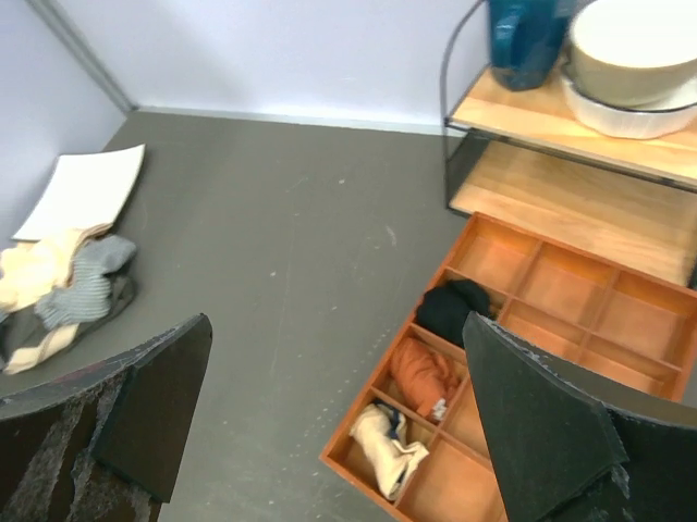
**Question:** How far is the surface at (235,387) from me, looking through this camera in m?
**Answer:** 0.547 meters

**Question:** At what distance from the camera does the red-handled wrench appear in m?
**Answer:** not in view

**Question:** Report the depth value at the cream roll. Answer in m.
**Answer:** 0.425 meters

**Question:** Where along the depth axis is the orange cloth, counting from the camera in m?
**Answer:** 0.452 meters

